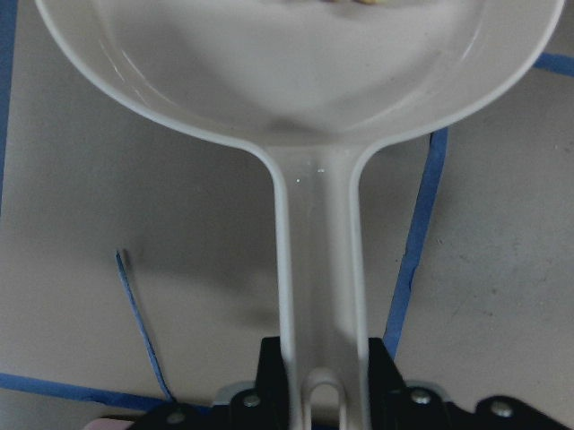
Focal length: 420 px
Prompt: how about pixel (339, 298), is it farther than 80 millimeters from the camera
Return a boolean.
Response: true

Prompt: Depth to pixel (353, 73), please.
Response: about 21.1 centimeters

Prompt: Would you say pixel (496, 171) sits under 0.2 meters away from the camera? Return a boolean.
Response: false

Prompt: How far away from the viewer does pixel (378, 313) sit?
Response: about 24.8 centimeters

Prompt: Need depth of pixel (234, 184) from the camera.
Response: about 23.4 centimeters

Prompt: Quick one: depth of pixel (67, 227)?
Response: about 23.5 centimeters

